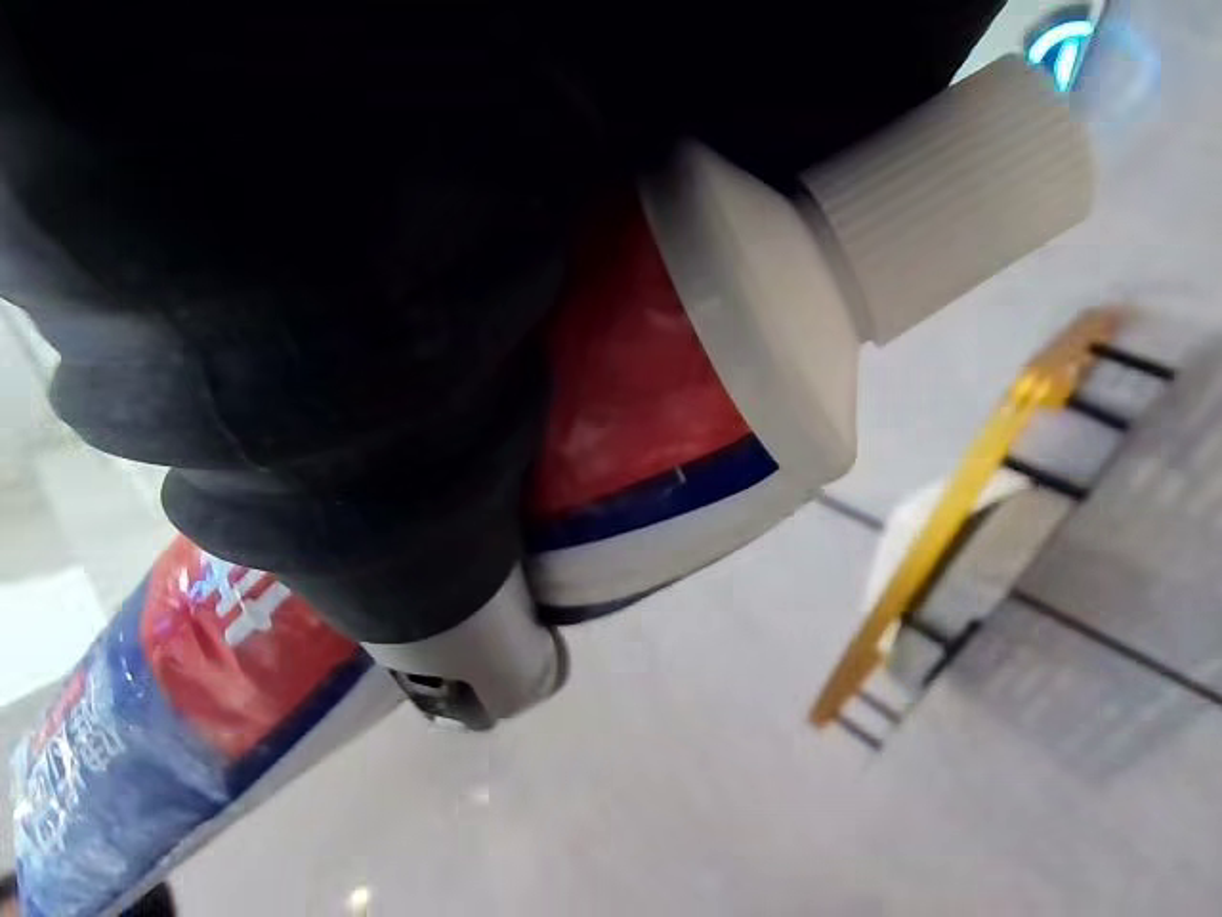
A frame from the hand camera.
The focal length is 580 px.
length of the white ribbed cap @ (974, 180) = 3.3 cm
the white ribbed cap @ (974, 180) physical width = 2.2 cm
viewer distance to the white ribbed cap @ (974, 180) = 6.8 cm
